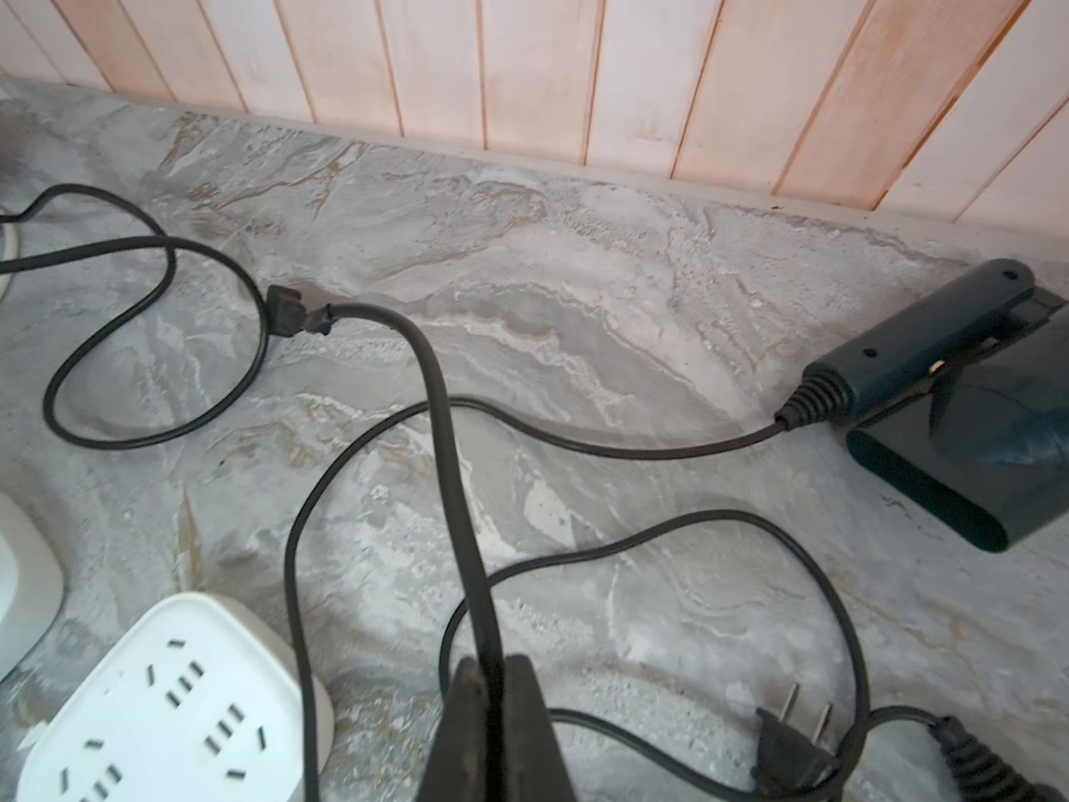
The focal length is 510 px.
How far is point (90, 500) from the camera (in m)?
0.278
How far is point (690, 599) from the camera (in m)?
0.238
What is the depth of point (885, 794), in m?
0.204
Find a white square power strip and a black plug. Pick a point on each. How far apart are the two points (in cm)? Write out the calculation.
White square power strip: pixel (162, 767), depth ≈ 19.7 cm
Black plug: pixel (792, 764), depth ≈ 19.9 cm
Gap across the image ≈ 24.6 cm
Depth gap = 19.9 − 19.7 = 0.2 cm
Straight-line distance = √(gap across the image² + depth gap²) = √(24.6² + 0.2²) = 24.6 cm
